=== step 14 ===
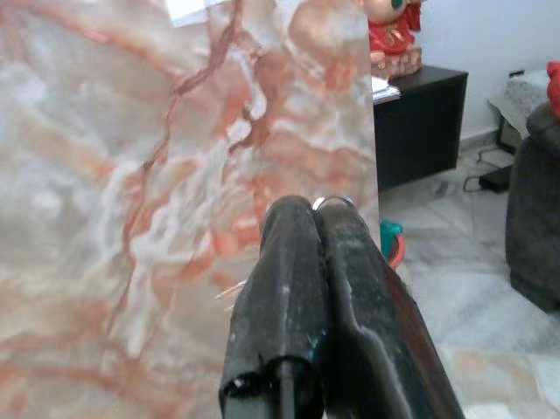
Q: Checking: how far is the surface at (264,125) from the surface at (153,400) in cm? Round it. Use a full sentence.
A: A straight line from the surface at (264,125) to the surface at (153,400) would be 39 centimetres long.
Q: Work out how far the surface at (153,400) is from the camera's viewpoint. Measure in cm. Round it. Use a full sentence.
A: In this image, the depth of the surface at (153,400) is roughly 47 centimetres.
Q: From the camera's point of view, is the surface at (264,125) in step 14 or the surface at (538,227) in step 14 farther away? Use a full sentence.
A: Between the surface at (538,227) in step 14 and the surface at (264,125) in step 14, the one lying at greater depth is the surface at (538,227) in step 14.
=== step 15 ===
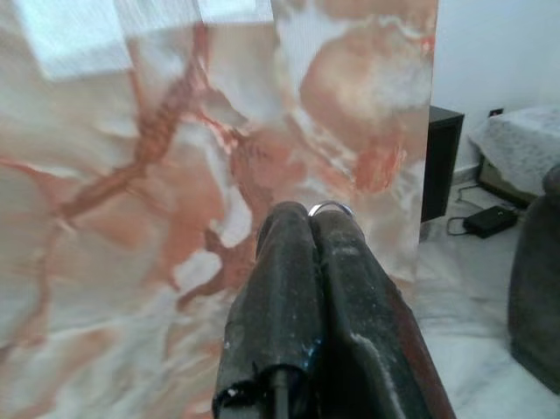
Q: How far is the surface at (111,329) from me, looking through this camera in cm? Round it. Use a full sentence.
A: The camera is separated from the surface at (111,329) by 20 centimetres.
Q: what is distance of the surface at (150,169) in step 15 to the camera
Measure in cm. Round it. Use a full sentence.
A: The surface at (150,169) in step 15 sits 17 centimetres from the camera.
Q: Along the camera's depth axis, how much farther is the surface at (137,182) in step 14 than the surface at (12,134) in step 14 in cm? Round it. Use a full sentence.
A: Relative to the surface at (12,134) in step 14, the surface at (137,182) in step 14 is further back by 5 centimetres.
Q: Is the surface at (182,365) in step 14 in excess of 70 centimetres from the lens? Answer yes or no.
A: No
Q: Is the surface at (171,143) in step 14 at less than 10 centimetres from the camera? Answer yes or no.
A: No
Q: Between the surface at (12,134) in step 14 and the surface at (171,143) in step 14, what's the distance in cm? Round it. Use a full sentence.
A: distance from the surface at (12,134) in step 14 to the surface at (171,143) in step 14 is roughly 13 centimetres
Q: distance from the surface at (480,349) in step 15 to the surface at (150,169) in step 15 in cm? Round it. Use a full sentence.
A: The estimated distance from the surface at (150,169) in step 15 to the surface at (480,349) in step 15 is 103 centimetres.
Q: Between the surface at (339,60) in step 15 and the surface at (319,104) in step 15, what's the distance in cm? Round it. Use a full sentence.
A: The vector from the surface at (339,60) in step 15 to the surface at (319,104) in step 15 has a length of 3 centimetres.
